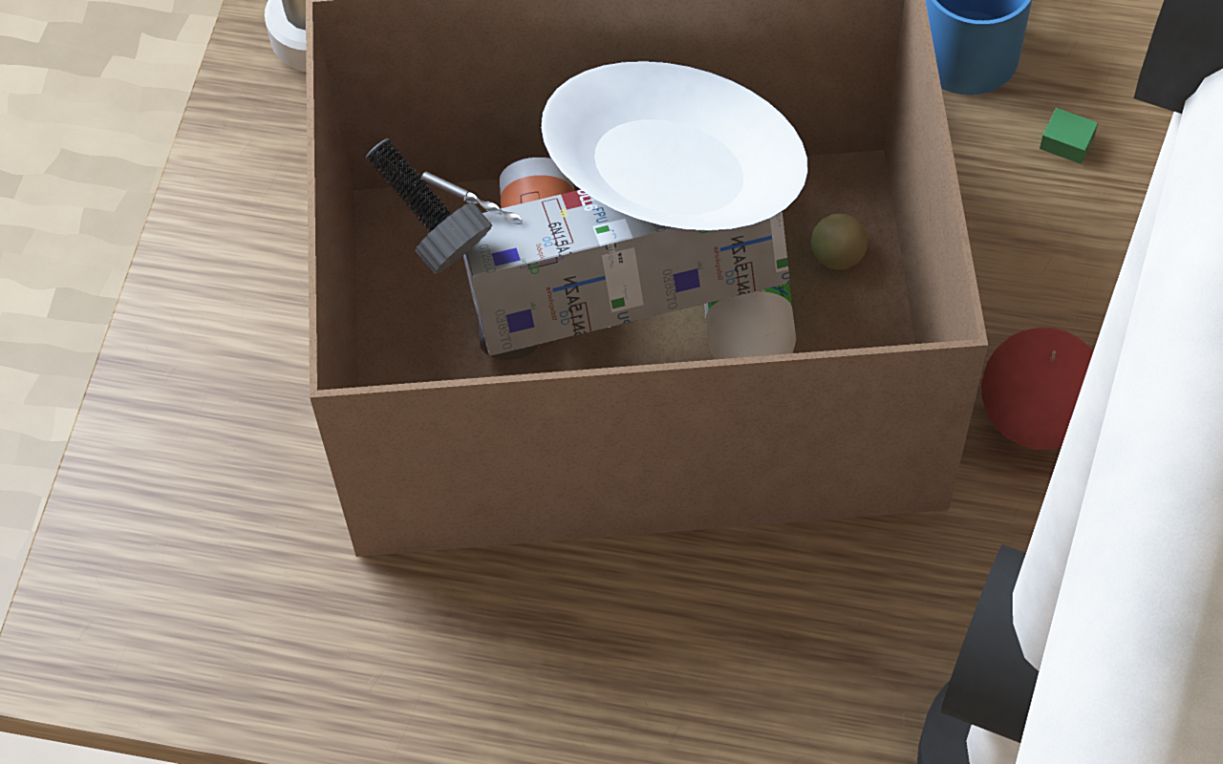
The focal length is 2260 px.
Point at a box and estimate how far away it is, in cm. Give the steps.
Location: (607, 268)
Edges: (616, 210), (642, 318)
Apparent size = sqrt((642 - 616)^2 + (318 - 210)^2) = 111 px
True size ≈ 7.4 cm
Depth = focal length * true size / apparent size = 2260 * 7.4 / 111 = 150.7 cm
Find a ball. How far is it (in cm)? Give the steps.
Location: (839, 242)
Edges: (811, 242), (867, 242)
Apparent size = 867 - 811 = 56 px
True size ≈ 3.9 cm
Depth = focal length * true size / apparent size = 2260 * 3.9 / 56 = 157.4 cm
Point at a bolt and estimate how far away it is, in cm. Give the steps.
Location: (426, 206)
Edges: (375, 146), (465, 252)
Apparent size = sqrt((465 - 375)^2 + (252 - 146)^2) = 139 px
True size ≈ 9.0 cm
Depth = focal length * true size / apparent size = 2260 * 9.0 / 139 = 146.3 cm
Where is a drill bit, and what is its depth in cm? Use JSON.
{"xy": [469, 197], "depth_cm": 147.0}
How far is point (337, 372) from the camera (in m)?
1.447
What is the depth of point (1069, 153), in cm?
165.1
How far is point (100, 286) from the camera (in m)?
2.420
